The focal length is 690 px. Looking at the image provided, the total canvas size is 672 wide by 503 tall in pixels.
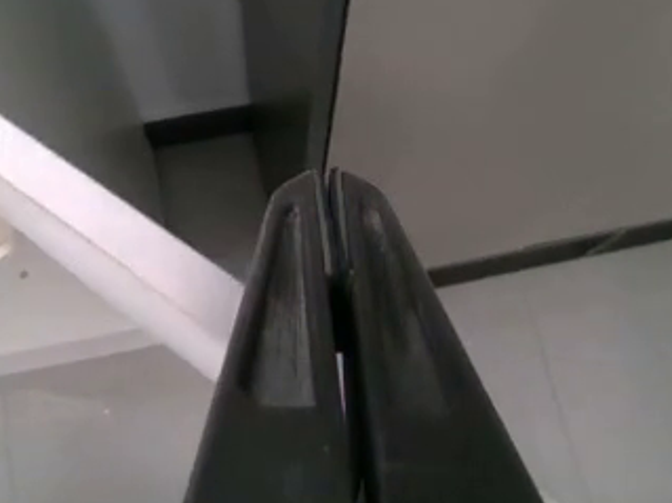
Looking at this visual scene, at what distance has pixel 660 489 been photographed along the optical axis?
967 mm

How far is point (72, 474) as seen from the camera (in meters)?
0.886

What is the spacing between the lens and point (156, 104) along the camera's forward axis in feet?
3.134

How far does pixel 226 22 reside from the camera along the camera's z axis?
32.20 inches

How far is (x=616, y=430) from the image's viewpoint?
97.4 centimetres

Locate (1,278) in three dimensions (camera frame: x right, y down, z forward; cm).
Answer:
(-40.4, 3.2, 79.4)

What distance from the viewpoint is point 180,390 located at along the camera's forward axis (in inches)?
36.40

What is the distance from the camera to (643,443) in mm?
976

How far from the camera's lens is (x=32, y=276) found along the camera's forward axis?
79.8 cm

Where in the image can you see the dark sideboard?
(559, 45)
